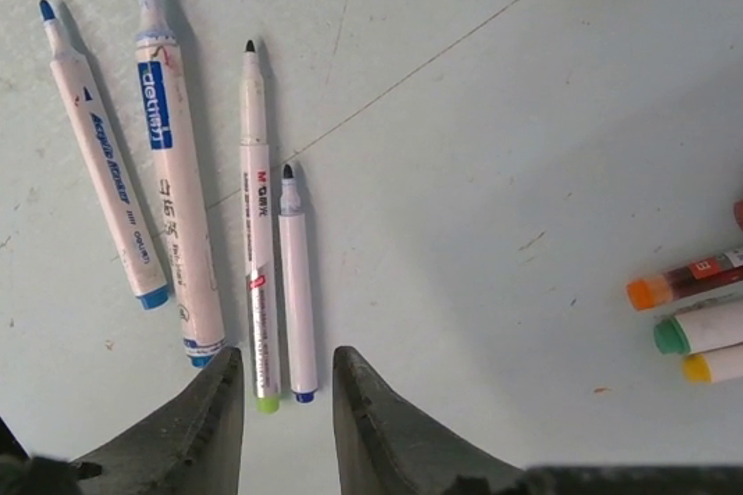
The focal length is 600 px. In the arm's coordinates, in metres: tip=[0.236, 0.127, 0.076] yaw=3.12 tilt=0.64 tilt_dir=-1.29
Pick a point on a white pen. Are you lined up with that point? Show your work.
White pen: pixel (68, 63)
Spot straight below the gripper: (331, 281)
Gap right in the picture: about -0.088 m
Gap up in the picture: about 0.076 m
Picture right, in the arm's axes = (cos(yaw), sin(yaw)) = (cos(3.12), sin(3.12)) = (-1.000, 0.022)
Picture up, in the arm's axes = (-sin(yaw), cos(yaw)) = (-0.022, -1.000)
Move = gap right * picture right + gap up * picture up = -0.088 * (-1.000, 0.022) + 0.076 * (-0.022, -1.000) = (0.086, -0.078) m
Target = tip + move = (0.236, 0.127) + (0.086, -0.078) = (0.322, 0.049) m
Length of the move = sqrt(0.086^2 + (-0.078)^2) = 0.116 m
Lined up (within 0.02 m)? 0.116 >= 0.02, so no
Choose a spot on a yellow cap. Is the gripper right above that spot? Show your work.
Yellow cap: pixel (694, 369)
Spot straight below the gripper: (331, 281)
Gap right in the picture: about 0.120 m
Gap up in the picture: about -0.022 m
Picture right, in the arm's axes = (cos(yaw), sin(yaw)) = (cos(3.12), sin(3.12)) = (-1.000, 0.022)
Picture up, in the arm's axes = (-sin(yaw), cos(yaw)) = (-0.022, -1.000)
Move = gap right * picture right + gap up * picture up = 0.120 * (-1.000, 0.022) + (-0.022) * (-0.022, -1.000) = (-0.120, 0.025) m
Target = tip + move = (0.236, 0.127) + (-0.120, 0.025) = (0.116, 0.152) m
Length of the move = sqrt((-0.120)^2 + 0.025^2) = 0.123 m
Lined up (within 0.02 m)? 0.123 >= 0.02, so no
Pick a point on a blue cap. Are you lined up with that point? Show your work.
Blue cap: pixel (150, 299)
Spot straight below the gripper: (331, 281)
Gap right in the picture: about -0.066 m
Gap up in the picture: about -0.007 m
Picture right, in the arm's axes = (cos(yaw), sin(yaw)) = (cos(3.12), sin(3.12)) = (-1.000, 0.022)
Picture up, in the arm's axes = (-sin(yaw), cos(yaw)) = (-0.022, -1.000)
Move = gap right * picture right + gap up * picture up = -0.066 * (-1.000, 0.022) + (-0.007) * (-0.022, -1.000) = (0.066, 0.006) m
Target = tip + move = (0.236, 0.127) + (0.066, 0.006) = (0.302, 0.133) m
Length of the move = sqrt(0.066^2 + 0.006^2) = 0.066 m
Lined up (within 0.02 m)? 0.066 >= 0.02, so no
